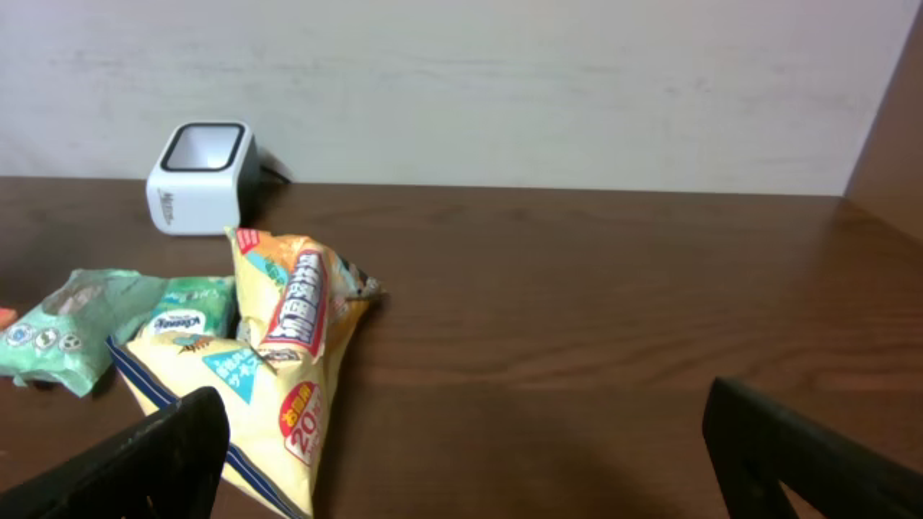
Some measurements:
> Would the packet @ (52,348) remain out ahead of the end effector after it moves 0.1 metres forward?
Yes
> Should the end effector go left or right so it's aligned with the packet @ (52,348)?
left
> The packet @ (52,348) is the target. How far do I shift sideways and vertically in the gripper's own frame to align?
Left: 0.253 metres; down: 0.100 metres
